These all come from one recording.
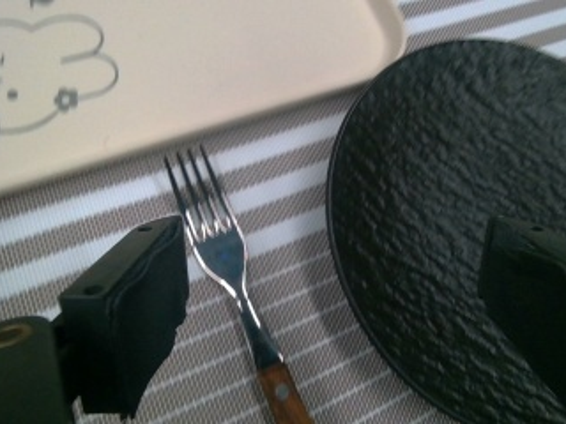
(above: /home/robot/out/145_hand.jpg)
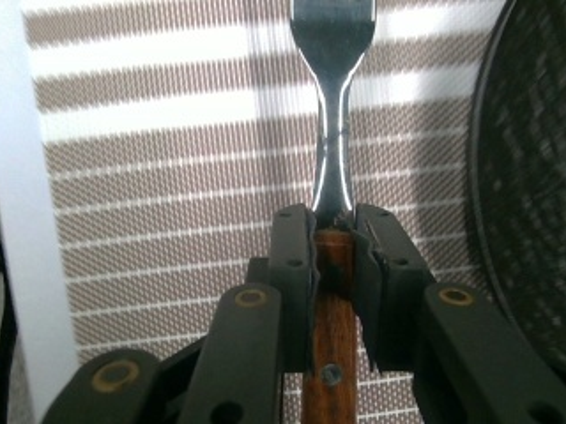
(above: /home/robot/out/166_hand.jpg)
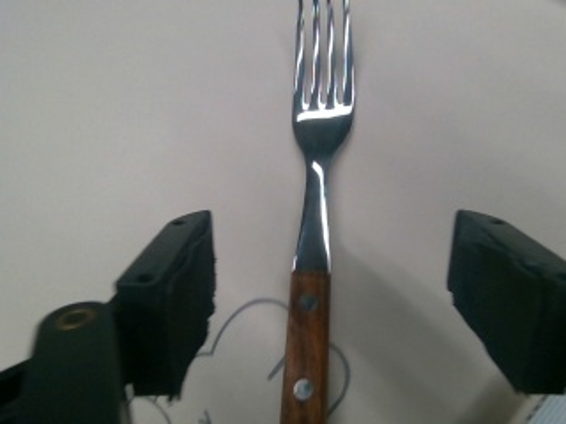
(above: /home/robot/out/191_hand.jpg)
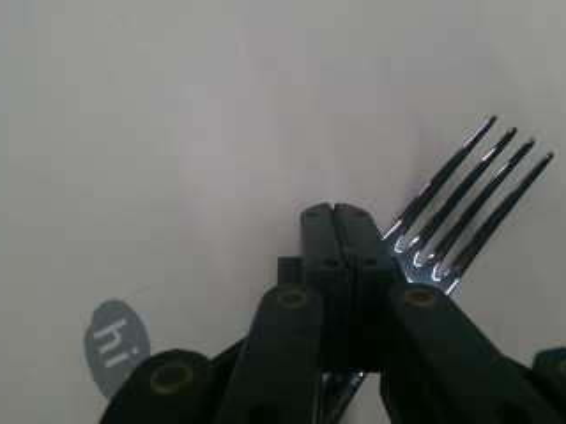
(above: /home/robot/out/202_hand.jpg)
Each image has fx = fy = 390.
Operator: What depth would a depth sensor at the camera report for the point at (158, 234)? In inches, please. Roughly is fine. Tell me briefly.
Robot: About 5 inches.
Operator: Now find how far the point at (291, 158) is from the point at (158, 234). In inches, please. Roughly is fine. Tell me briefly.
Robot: It comes to 2 inches.
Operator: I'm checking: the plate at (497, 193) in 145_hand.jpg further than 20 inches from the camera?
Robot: No.
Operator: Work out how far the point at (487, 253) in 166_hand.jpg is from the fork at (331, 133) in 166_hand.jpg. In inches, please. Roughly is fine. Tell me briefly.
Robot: About 3 inches apart.
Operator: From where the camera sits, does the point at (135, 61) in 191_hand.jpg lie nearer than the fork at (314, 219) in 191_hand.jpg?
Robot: No.
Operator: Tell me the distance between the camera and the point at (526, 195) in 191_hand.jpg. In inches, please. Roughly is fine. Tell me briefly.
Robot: It's about 5 inches away.
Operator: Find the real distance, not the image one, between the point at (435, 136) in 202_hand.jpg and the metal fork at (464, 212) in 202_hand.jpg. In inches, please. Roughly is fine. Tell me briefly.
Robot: About 1 inch.
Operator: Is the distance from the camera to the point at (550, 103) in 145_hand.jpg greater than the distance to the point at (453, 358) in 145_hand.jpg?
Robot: Yes.
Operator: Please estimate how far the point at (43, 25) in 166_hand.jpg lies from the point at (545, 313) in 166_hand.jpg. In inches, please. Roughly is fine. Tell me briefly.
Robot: They're about 8 inches apart.
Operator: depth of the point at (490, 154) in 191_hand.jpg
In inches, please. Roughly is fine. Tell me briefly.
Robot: Roughly 5 inches from the viewpoint.
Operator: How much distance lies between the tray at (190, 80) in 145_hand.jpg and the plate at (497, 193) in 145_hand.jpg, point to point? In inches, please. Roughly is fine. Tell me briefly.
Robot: I'd say 7 inches.
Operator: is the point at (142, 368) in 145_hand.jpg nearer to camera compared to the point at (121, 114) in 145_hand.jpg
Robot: Yes.
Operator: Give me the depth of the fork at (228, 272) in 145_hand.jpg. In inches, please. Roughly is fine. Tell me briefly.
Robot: About 7 inches.
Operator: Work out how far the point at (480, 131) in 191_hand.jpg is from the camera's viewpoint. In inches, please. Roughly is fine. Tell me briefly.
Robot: Approximately 5 inches.
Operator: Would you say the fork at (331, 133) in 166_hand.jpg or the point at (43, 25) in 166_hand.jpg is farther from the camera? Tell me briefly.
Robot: Looks like the point at (43, 25) in 166_hand.jpg.
